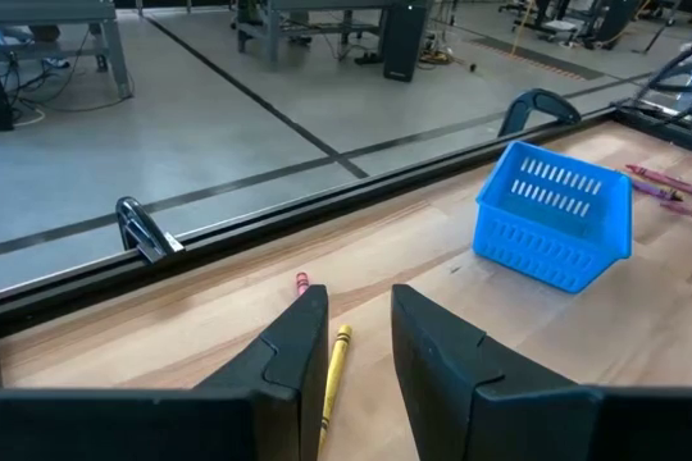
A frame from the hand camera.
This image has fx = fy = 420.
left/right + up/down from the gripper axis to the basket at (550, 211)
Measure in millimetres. Right by 227 mm, down by 72 mm
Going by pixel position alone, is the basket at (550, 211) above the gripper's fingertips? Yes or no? Yes
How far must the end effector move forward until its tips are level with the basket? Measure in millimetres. About 322 mm
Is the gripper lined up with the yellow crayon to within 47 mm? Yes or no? No
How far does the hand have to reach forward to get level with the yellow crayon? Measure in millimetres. About 141 mm
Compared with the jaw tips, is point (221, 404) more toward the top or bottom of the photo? Bottom
